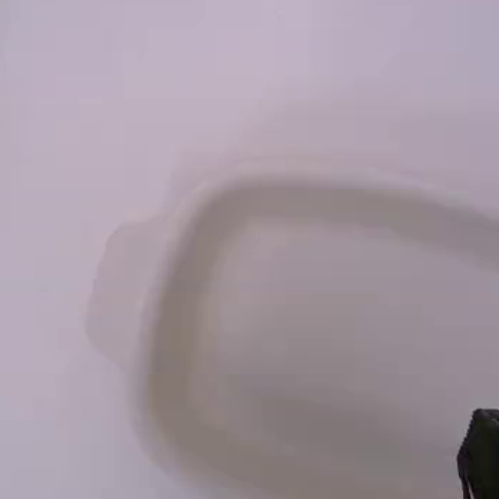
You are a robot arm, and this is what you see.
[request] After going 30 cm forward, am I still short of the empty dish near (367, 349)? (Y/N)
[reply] N
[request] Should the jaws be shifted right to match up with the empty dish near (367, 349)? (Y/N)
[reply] Y
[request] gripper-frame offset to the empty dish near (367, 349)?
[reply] right 7.7 cm, down 8.3 cm, forward 13.9 cm
